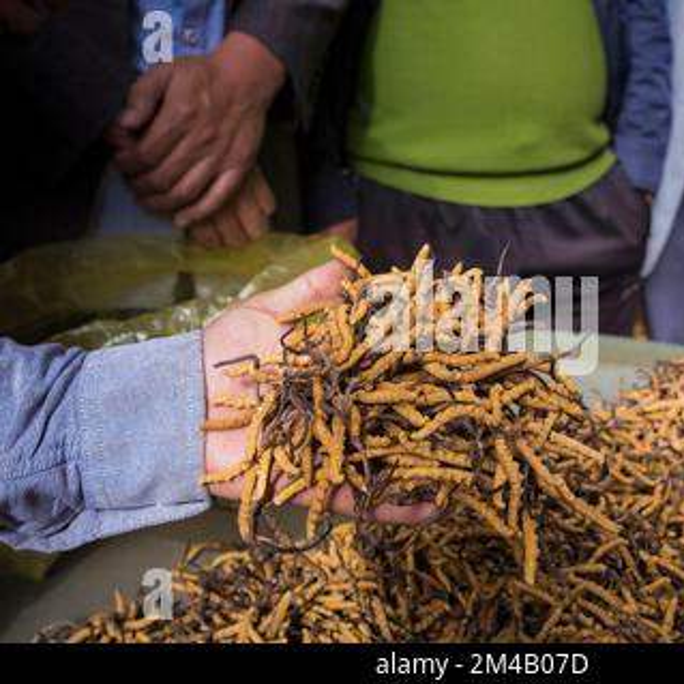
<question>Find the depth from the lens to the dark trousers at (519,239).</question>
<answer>162 centimetres.</answer>
